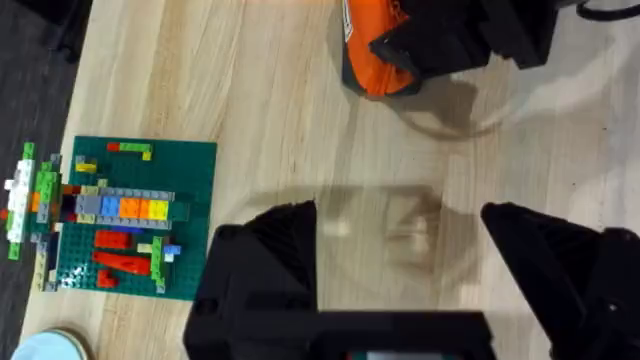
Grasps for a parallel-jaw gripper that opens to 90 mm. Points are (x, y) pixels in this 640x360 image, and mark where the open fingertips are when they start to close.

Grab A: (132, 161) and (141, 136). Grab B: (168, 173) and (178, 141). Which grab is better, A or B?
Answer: A

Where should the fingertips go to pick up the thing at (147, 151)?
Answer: [[131, 164], [138, 134]]

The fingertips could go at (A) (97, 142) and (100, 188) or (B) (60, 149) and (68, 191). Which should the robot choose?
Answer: A

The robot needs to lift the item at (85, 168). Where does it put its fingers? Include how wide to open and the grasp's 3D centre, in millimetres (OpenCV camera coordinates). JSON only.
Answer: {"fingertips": [[91, 144], [99, 187]], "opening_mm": 48, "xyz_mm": [-234, -19, 385]}

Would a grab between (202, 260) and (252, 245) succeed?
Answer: No

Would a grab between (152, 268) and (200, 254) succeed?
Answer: Yes

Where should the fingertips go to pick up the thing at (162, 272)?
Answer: [[158, 222], [183, 299]]

